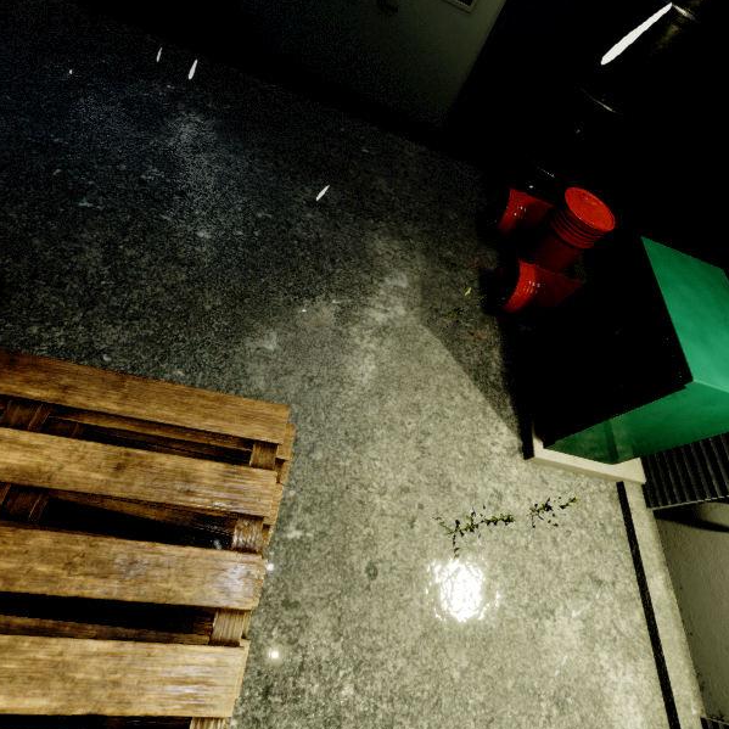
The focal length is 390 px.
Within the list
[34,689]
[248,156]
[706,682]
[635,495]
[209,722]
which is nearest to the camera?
[34,689]

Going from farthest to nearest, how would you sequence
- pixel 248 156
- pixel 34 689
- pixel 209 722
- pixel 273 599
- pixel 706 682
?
pixel 248 156 > pixel 706 682 > pixel 273 599 > pixel 209 722 > pixel 34 689

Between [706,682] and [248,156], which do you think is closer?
[706,682]

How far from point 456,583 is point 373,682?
87cm

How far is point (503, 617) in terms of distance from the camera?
291 centimetres

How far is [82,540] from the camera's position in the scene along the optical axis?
129 centimetres

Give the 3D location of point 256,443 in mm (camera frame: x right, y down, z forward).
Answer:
(-462, 336, 1657)

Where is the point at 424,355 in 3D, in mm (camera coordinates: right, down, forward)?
(587, -87, 3833)

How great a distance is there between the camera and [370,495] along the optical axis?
3014 mm

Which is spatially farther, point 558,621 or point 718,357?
point 558,621

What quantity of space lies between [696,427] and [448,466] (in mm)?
1841

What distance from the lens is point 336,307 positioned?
376 centimetres

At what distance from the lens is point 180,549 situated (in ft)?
4.49

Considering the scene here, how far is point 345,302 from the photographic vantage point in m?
3.82

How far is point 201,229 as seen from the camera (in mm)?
3670

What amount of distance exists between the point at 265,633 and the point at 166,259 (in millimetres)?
2987

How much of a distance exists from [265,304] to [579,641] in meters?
3.73

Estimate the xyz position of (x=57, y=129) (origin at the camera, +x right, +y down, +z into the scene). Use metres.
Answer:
(-2.91, -2.23, 3.67)

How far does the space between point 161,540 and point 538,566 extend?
286cm

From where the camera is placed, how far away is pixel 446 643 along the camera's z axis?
2708mm

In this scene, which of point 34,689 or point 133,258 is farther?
point 133,258

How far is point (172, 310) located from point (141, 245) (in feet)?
2.39

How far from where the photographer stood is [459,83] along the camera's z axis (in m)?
5.29
